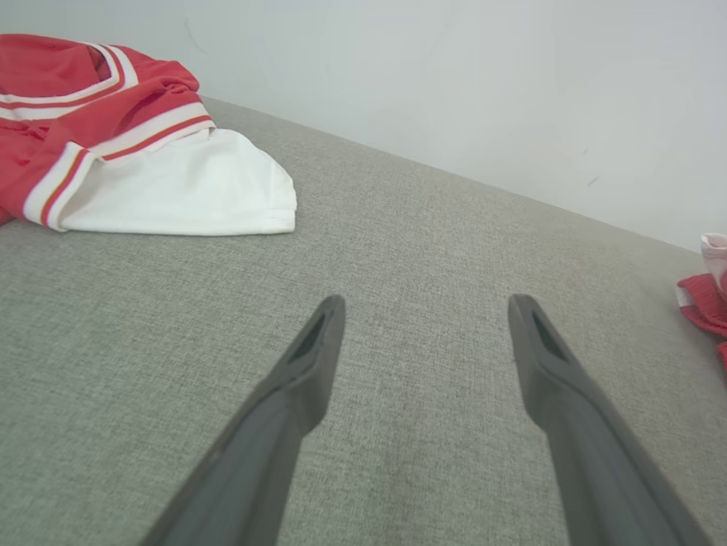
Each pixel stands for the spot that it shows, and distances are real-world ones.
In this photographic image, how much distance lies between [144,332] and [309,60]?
473mm

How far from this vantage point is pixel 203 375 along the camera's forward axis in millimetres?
176

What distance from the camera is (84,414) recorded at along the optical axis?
0.520 feet

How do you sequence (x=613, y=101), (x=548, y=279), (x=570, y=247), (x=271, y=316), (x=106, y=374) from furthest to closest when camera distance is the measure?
1. (x=613, y=101)
2. (x=570, y=247)
3. (x=548, y=279)
4. (x=271, y=316)
5. (x=106, y=374)

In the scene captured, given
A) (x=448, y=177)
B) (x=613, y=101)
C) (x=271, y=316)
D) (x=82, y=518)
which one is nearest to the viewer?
(x=82, y=518)

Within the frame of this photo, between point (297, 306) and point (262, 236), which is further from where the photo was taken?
point (262, 236)

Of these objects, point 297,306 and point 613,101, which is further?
point 613,101

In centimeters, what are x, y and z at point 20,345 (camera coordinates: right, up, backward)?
(-13.8, -2.9, -17.5)

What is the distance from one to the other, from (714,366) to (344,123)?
515 mm

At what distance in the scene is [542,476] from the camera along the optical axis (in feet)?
0.525

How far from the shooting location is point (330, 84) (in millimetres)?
559

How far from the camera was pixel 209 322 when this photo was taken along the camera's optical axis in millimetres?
196

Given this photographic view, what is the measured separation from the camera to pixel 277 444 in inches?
2.80

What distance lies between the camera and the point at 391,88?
1.788 ft

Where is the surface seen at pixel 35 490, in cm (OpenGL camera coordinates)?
(-10.9, -7.2, -13.9)

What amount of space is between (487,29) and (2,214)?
0.505 metres

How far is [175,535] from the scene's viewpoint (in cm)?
5.6

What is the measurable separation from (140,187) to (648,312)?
13.74 inches

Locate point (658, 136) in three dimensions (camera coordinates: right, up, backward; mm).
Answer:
(406, 191, -501)

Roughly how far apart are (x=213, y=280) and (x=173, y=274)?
0.020m

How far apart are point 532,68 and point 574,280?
0.351m

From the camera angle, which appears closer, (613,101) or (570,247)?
(570,247)

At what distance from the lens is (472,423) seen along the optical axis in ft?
0.573
